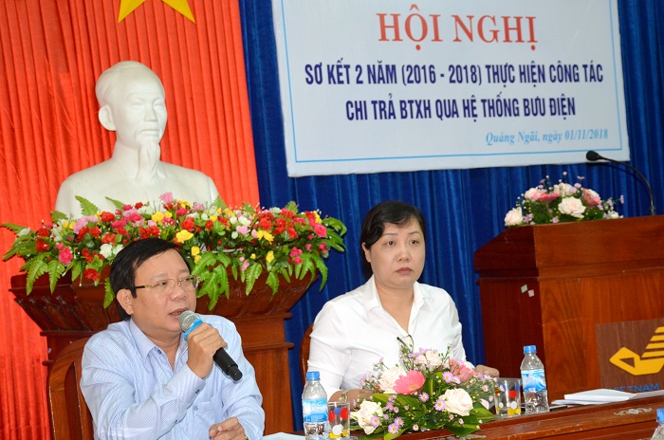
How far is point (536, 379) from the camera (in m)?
2.800
